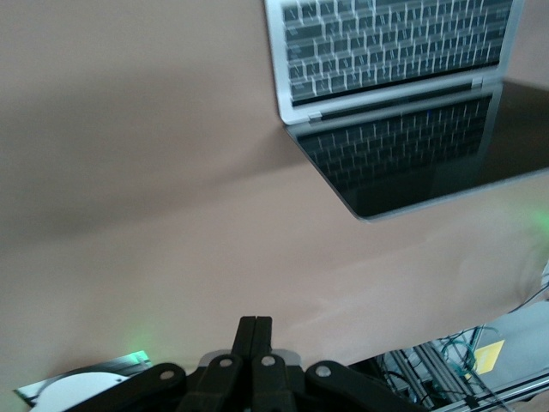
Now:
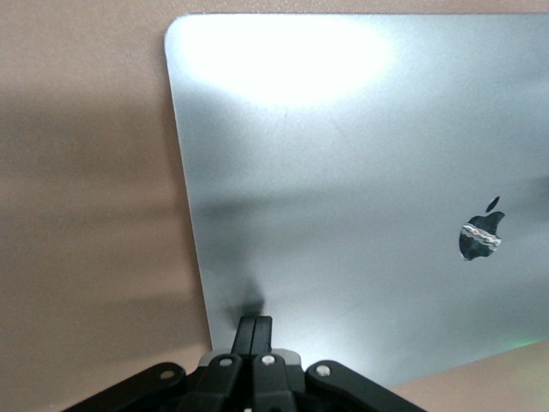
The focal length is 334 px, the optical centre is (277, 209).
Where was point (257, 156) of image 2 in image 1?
out of view
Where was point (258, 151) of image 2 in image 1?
out of view
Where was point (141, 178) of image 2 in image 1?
out of view
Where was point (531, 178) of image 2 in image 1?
out of view
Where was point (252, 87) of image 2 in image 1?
out of view
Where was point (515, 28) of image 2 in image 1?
out of view
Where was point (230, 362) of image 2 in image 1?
on the gripper
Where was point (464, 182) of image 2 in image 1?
out of view
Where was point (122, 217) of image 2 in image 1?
out of view
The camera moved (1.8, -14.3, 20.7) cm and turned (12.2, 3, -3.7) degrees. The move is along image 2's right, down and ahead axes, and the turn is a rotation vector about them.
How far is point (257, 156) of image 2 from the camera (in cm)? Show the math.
Match in image 1: out of view, so can't triangulate
Depth ~ 13.9 cm
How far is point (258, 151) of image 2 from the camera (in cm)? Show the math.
Match in image 1: out of view, so can't triangulate
Depth ~ 13.8 cm
